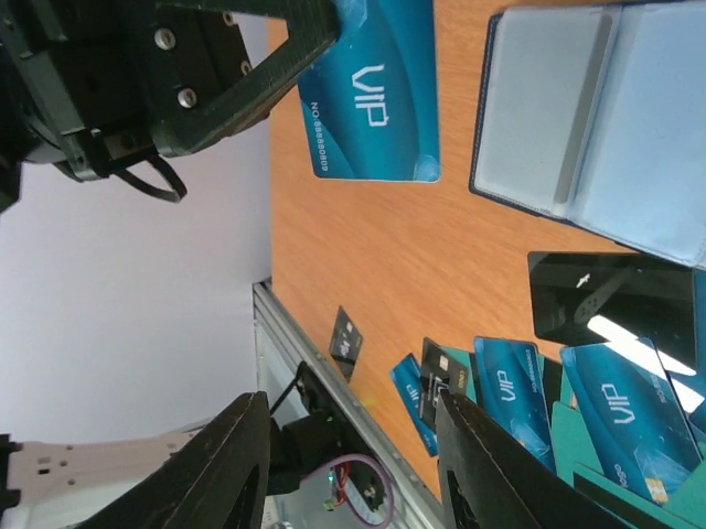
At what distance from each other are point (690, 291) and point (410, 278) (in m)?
0.203

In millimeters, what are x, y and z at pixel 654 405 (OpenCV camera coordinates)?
(147, 70, 207)

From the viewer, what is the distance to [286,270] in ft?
2.043

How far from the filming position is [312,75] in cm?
15.5

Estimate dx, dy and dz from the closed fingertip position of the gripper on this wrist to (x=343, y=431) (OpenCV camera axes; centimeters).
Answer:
(-0.8, 17.1, 42.5)

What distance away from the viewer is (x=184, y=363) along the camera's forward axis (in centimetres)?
76.5

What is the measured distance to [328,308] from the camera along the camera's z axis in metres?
0.521

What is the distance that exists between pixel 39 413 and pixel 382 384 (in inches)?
22.32

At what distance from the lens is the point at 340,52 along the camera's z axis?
0.480ft

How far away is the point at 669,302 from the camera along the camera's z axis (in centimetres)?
19.5

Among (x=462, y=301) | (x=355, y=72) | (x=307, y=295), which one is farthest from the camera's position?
(x=307, y=295)

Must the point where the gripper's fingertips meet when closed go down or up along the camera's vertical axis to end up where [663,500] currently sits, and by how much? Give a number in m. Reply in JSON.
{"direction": "down", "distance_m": 0.084}

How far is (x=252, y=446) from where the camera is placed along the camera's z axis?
0.086m

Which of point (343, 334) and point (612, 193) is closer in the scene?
point (612, 193)

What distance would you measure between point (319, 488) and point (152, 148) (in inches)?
24.33

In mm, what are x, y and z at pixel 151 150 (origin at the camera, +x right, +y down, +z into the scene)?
(-84, -47, 183)

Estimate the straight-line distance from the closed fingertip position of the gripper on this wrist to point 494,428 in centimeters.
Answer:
3.3

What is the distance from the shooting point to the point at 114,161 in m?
0.168

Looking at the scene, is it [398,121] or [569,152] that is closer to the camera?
[398,121]

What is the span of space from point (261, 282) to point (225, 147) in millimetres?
248

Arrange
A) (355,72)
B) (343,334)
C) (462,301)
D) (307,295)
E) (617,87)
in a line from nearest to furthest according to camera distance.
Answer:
1. (355,72)
2. (617,87)
3. (462,301)
4. (343,334)
5. (307,295)

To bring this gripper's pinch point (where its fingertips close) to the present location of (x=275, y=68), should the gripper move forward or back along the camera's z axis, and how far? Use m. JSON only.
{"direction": "forward", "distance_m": 0.056}

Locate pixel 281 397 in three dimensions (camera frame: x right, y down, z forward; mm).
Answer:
(-97, 194, 616)

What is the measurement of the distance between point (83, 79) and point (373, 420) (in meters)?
0.424

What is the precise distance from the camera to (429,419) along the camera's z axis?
1.244ft

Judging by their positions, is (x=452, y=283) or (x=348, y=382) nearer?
(x=452, y=283)

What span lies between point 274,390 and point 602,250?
0.657 m
